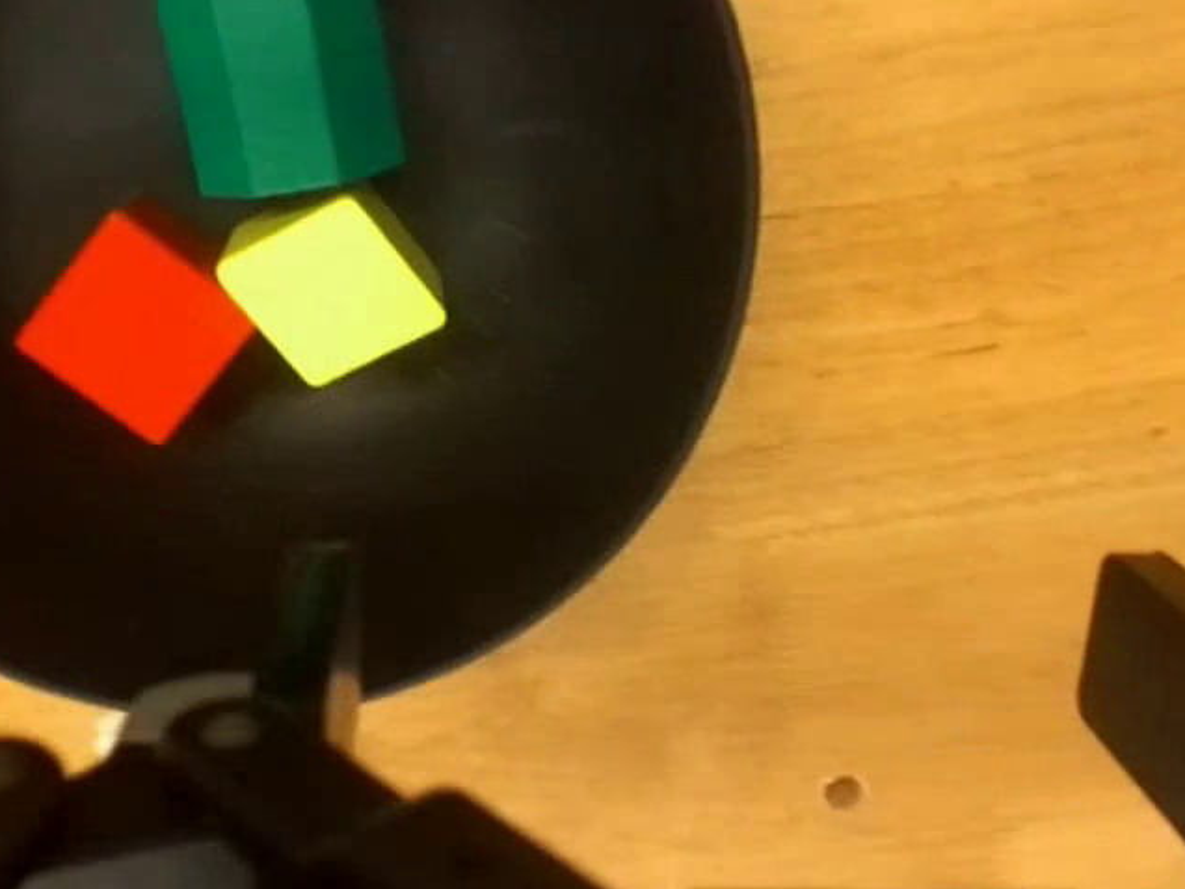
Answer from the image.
Q1. To get to the bowl @ (568, 374), must the red block @ (138, 326) move right or left in the picture?
A1. right

Q2. Is the red block @ (138, 326) narrow enough to fit between gripper fingers opened all the way to 70 millimeters?
A2. yes

